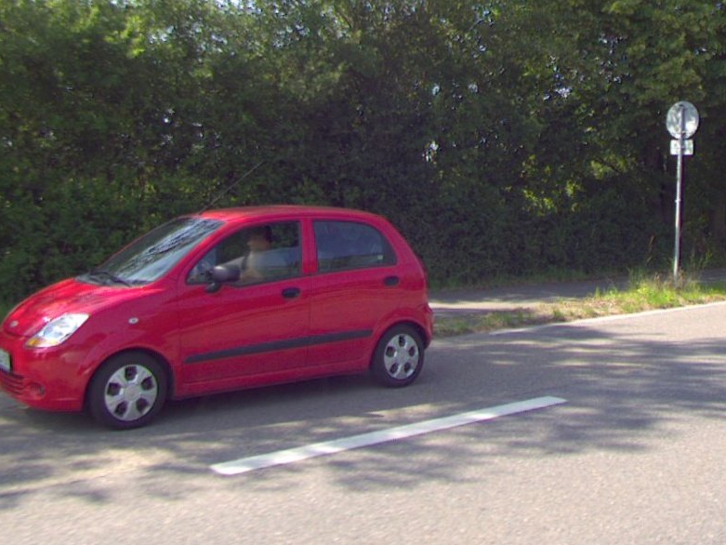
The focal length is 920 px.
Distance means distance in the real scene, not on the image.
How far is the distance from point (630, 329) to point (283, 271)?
17.8 ft

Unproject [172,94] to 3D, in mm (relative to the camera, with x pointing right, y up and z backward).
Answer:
(-3058, 2759, -14789)

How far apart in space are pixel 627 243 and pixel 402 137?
663 centimetres

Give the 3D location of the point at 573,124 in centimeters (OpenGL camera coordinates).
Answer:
(477, 323, -2059)

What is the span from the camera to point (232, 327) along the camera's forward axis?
6814 millimetres

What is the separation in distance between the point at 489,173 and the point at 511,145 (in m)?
0.71

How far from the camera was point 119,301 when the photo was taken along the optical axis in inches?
258

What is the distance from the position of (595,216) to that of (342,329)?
45.8 ft

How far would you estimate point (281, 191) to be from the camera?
15649mm

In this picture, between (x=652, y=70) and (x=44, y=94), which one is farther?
(x=652, y=70)

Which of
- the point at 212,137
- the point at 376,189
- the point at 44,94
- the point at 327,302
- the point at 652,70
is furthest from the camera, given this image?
the point at 652,70

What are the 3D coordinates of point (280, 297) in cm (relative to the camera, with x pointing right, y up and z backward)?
(-62, -18, -707)

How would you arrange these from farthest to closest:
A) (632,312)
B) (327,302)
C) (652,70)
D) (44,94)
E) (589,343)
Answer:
1. (652,70)
2. (44,94)
3. (632,312)
4. (589,343)
5. (327,302)

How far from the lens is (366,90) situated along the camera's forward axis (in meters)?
16.3

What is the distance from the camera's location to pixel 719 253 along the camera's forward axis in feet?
71.2

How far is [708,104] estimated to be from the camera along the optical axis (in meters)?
18.2

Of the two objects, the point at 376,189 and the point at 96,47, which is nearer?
the point at 96,47

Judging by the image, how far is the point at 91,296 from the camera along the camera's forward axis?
270 inches

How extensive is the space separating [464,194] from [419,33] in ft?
11.3

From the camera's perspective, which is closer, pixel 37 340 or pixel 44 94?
pixel 37 340

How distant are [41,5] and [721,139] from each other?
576 inches

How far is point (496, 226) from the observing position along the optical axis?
56.9 feet

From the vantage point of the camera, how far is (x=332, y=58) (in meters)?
15.5
